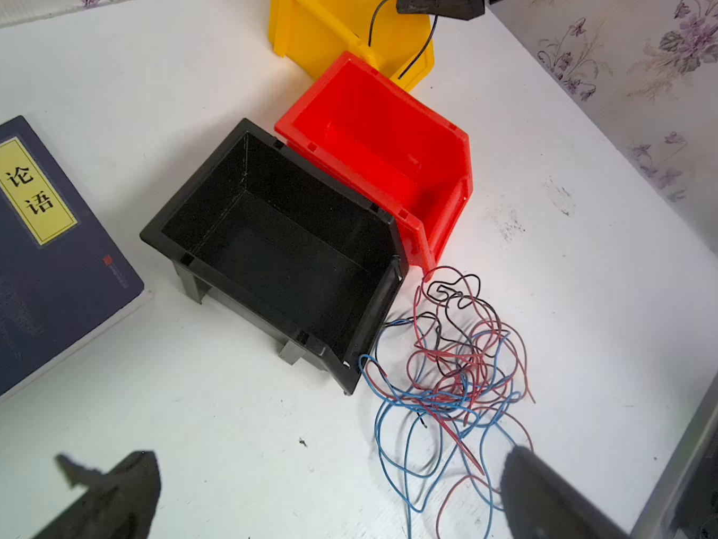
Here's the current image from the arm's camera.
how far left-right is the black plastic bin seen at x=264, y=232 relative to the hand
[A] left by 61mm [B] right by 61mm
Answer: A
Which way must you shift to be aligned with the dark blue book seen at x=6, y=270: left or right?
[A] right [B] left
Answer: B
Given the gripper's current pointing direction, how far ahead of the fingertips is the red plastic bin seen at x=356, y=124?
[A] 1469mm [B] 551mm [C] 900mm [D] 338mm
Answer: D
tcp to the dark blue book seen at x=6, y=270 along the approach axis, how far
[A] 99mm [B] 170mm
Answer: B
can u tell if the red plastic bin seen at x=356, y=124 is left or right of gripper
[A] right [B] left
Answer: A
I'd like to know the vertical offset, gripper frame, from my fingers' line to the red plastic bin seen at x=356, y=124.
[A] up by 39mm [B] down by 39mm
Answer: A
The black plastic bin seen at x=264, y=232: how far in front of the fingers, along the direction the hand points?
[A] 245mm [B] 58mm [C] 152mm [D] 94mm
Answer: A
